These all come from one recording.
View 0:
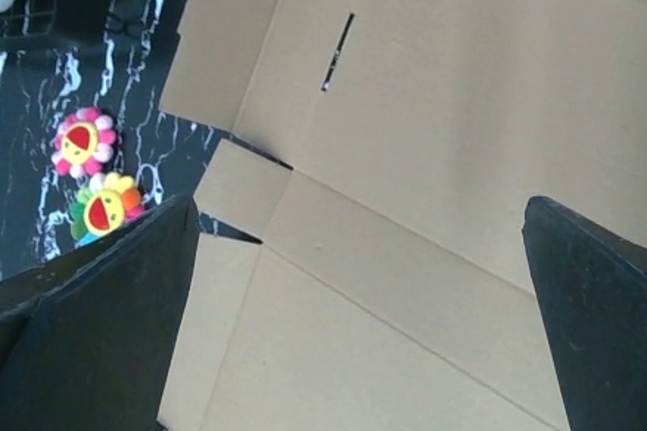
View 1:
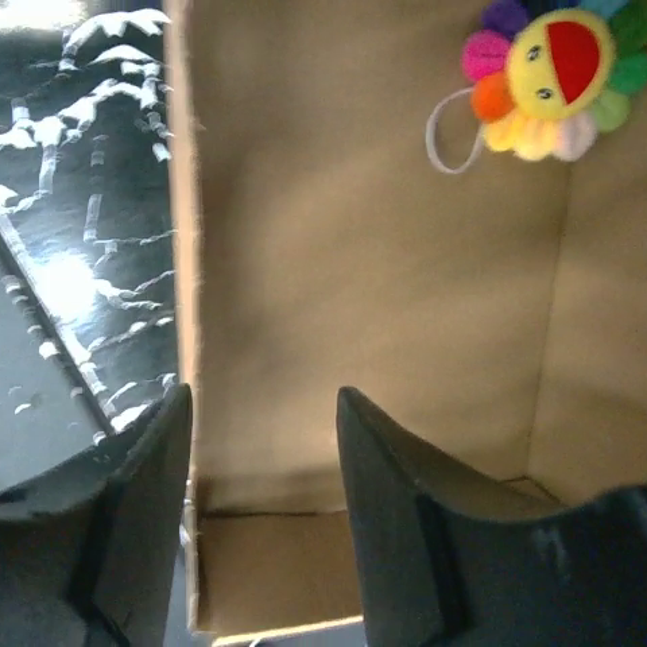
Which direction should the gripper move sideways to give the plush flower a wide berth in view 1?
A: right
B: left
B

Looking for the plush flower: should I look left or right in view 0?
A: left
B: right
A

